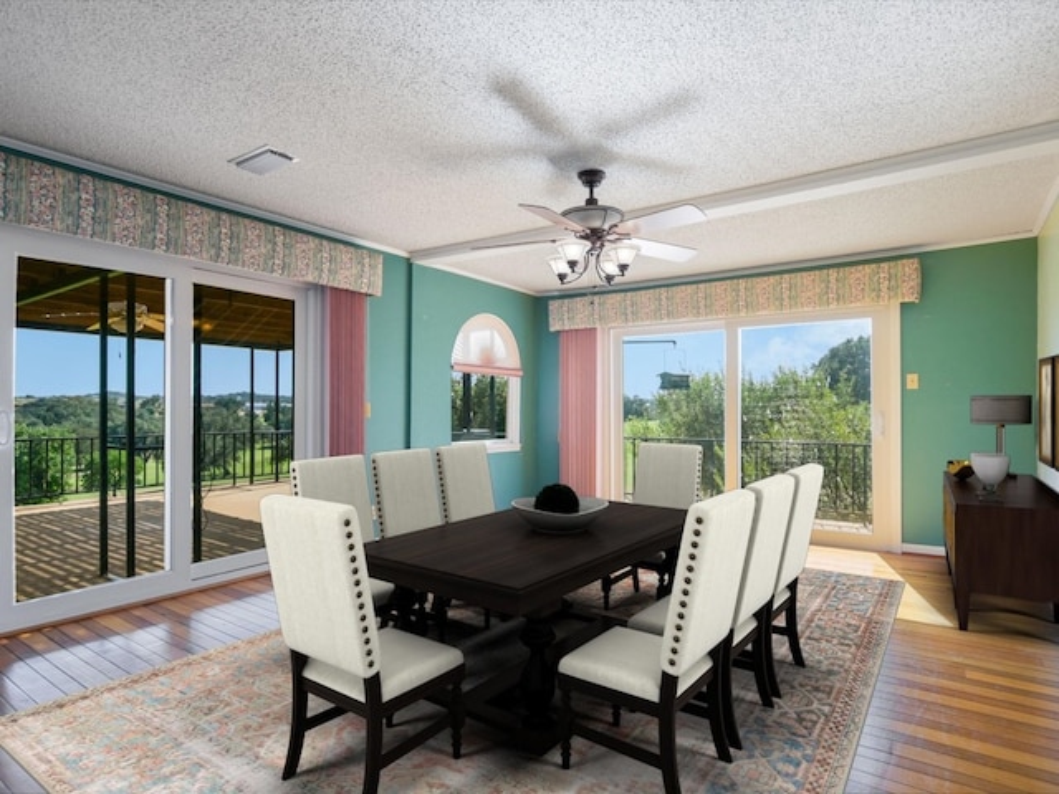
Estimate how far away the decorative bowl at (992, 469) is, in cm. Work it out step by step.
Edge pixels: (970, 463), (1010, 463)
True size ≈ 23.3 cm
Apparent size = 1010 - 970 = 40 px
Focal length ≈ 600 px
Distance from the camera = focal length × true size / apparent size = 600 × 23.3 / 40 = 349.5 cm
